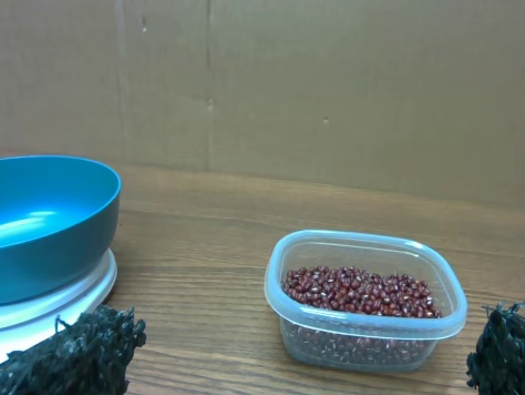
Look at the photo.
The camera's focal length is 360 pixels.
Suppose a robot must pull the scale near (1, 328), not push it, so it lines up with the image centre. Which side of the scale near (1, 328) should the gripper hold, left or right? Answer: right
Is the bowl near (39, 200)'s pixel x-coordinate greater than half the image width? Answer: no
